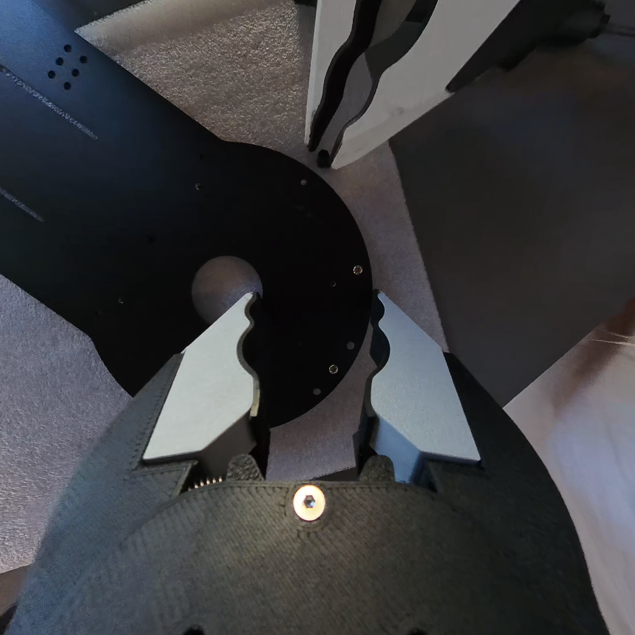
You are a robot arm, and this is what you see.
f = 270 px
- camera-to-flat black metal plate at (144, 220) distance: 5.8 in.
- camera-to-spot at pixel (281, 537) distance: 1.8 in.
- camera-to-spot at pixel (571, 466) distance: 6.7 in.
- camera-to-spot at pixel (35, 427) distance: 6.3 in.
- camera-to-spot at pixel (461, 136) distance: 5.9 in.
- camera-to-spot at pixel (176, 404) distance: 2.9 in.
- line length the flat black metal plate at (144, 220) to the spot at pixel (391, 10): 6.0 in.
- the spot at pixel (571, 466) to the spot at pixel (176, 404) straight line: 9.3 in.
